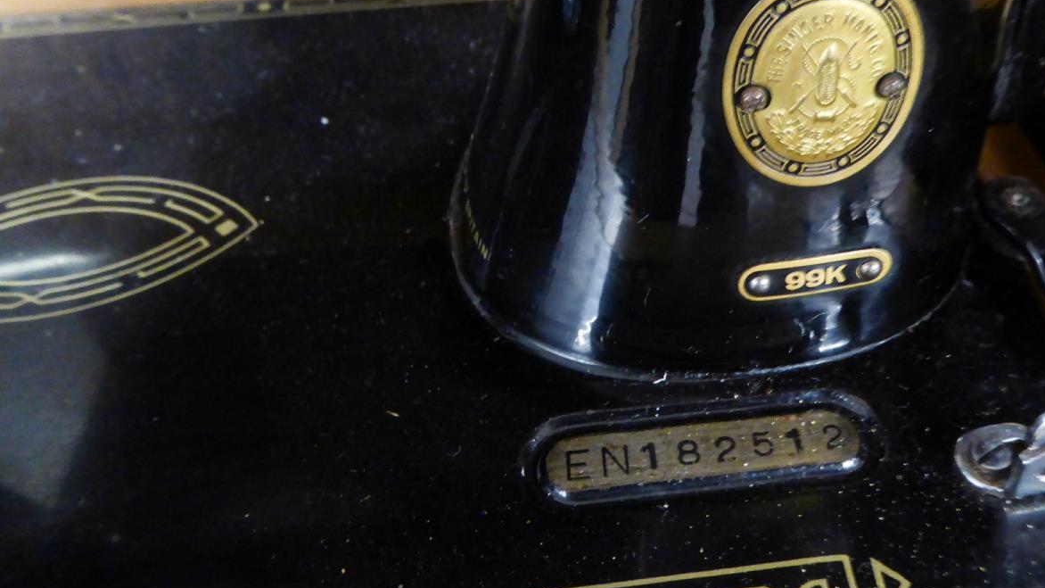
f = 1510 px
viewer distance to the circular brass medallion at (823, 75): 201mm.
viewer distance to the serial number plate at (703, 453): 222mm.
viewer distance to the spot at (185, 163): 274mm.
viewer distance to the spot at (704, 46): 201mm.
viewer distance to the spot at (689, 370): 230mm.
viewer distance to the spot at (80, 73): 290mm.
